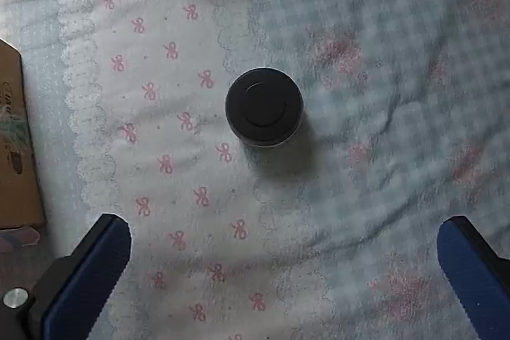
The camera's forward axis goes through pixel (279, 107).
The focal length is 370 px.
<question>Estimate where the black-lidded jar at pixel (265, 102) is relative to the camera in 3D, returning x, y, z in cm with axes x forward, y right, z down.</question>
<answer>(24.6, -1.1, -0.9)</answer>
